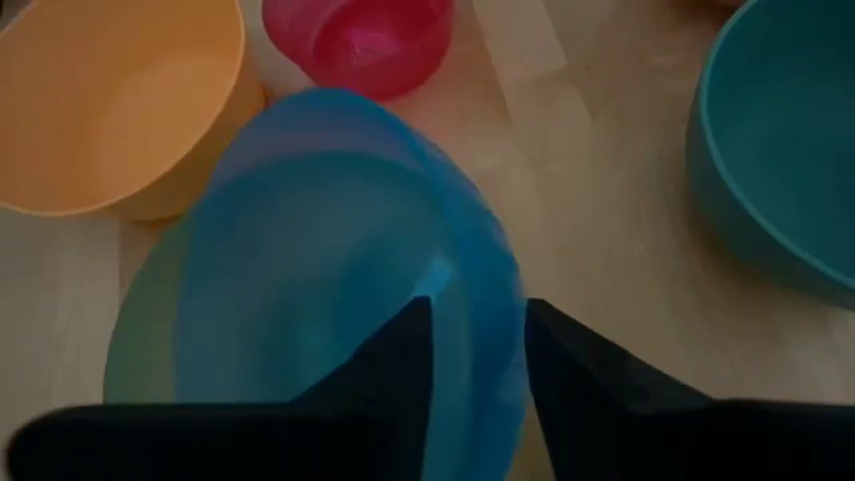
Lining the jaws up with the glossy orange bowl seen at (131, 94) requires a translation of 22.9 centimeters left and 4.7 centimeters up.
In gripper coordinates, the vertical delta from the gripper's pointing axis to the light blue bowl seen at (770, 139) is 2.8 centimeters up.
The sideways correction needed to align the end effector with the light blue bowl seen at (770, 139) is 16.2 centimeters right.
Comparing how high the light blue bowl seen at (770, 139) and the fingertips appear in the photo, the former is higher.
